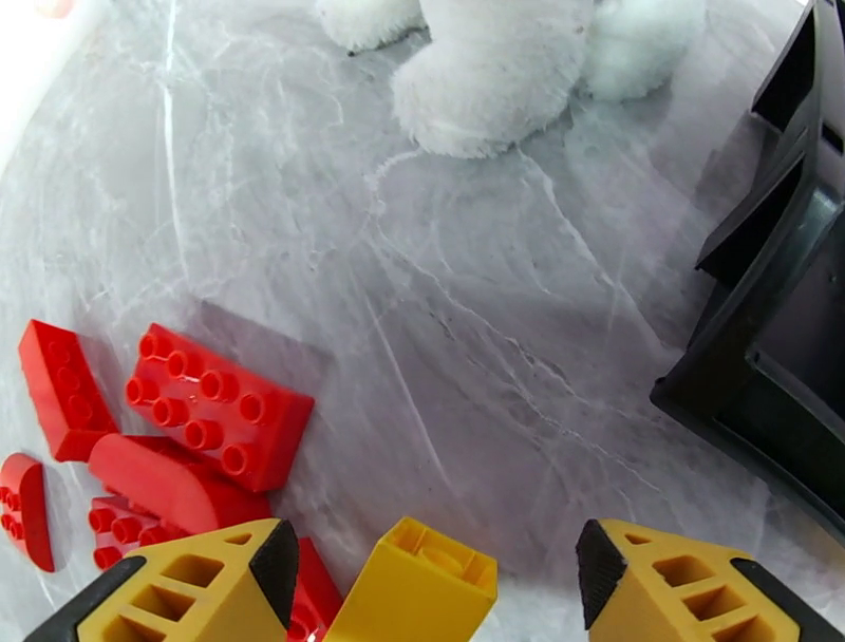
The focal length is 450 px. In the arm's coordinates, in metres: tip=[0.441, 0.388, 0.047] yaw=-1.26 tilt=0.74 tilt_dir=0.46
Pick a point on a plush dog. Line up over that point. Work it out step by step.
Plush dog: pixel (503, 63)
Going straight down, the gripper lands at: (456, 519)
Gap right in the image: about 0.019 m
Gap up in the image: about 0.121 m
Image right, in the arm's axes = (cos(yaw), sin(yaw)) = (cos(-1.26), sin(-1.26)) = (0.306, -0.952)
Image up, in the arm's axes = (-sin(yaw), cos(yaw)) = (0.952, 0.306)
Move = gap right * image right + gap up * image up = 0.019 * (0.306, -0.952) + 0.121 * (0.952, 0.306) = (0.121, 0.019) m
New position = tip + move = (0.441, 0.388) + (0.121, 0.019) = (0.562, 0.407) m
Distance to move = sqrt(0.121^2 + 0.019^2) = 0.122 m
Lined up before moving (within 0.02 m)? 0.122 >= 0.02, so no
